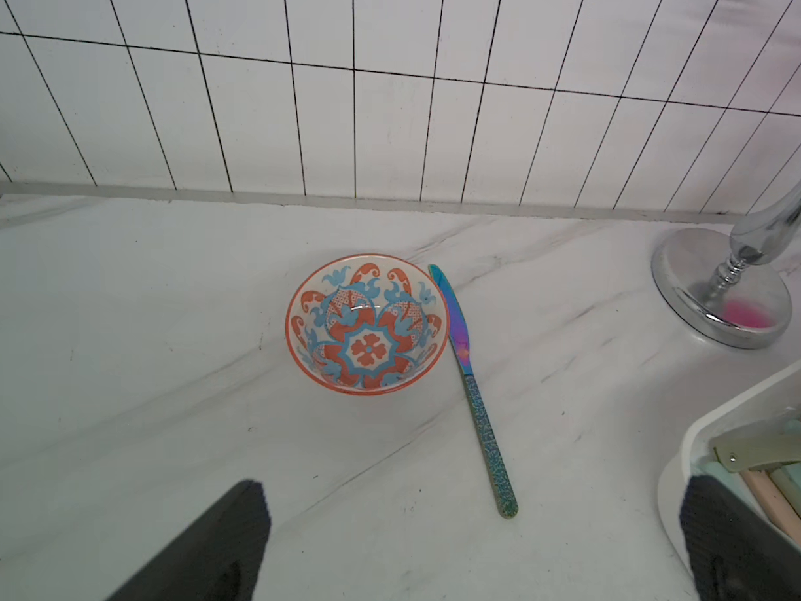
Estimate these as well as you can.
Compared with the fingertips, the small patterned bowl at (x=367, y=313) sits off to the side by 3.1 inches to the left.
Relative to the gripper, the iridescent table knife at (x=498, y=474) is on the right.
For the fingertips to be even with the small patterned bowl at (x=367, y=313), the arm must advance 10.1 inches.
